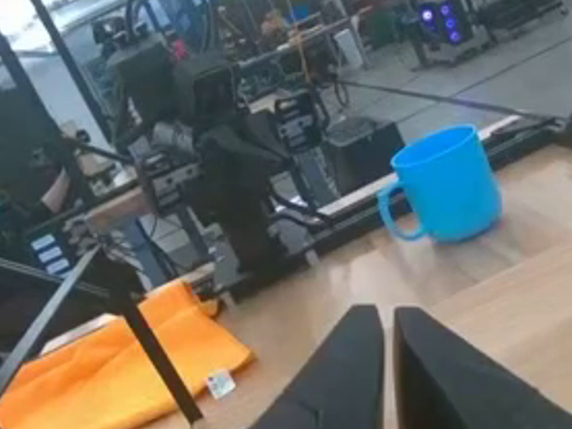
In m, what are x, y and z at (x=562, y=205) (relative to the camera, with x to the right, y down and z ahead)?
(0.245, -0.008, 0.580)

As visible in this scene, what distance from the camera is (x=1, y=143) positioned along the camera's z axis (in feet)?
7.20

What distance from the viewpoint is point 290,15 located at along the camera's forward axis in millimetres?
3993

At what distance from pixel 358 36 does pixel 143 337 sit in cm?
383.2

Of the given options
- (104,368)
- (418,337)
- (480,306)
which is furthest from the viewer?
(104,368)

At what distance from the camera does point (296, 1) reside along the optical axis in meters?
3.98

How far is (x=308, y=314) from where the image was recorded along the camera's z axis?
2.062 ft

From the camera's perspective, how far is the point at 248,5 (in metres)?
3.97

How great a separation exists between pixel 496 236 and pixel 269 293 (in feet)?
0.83

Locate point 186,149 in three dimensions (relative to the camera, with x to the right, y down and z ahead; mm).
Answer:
(-86, -57, 600)

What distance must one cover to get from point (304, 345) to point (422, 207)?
17.0 cm

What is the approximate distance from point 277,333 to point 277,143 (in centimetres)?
17.4

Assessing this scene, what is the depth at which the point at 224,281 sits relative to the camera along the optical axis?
770mm

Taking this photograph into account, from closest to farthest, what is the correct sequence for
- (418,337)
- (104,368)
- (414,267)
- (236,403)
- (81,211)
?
(418,337) < (236,403) < (414,267) < (104,368) < (81,211)

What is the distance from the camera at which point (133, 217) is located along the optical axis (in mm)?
2112

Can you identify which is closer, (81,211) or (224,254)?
(224,254)

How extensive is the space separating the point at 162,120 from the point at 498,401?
0.57 metres

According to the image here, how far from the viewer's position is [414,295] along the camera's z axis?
0.56 metres

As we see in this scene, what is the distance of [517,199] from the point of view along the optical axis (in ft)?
2.11

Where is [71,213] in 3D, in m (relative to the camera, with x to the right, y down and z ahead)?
(-0.673, -0.002, 2.157)

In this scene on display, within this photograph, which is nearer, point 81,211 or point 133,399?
point 133,399

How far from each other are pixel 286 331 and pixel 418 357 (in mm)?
537

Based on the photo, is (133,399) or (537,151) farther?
(537,151)
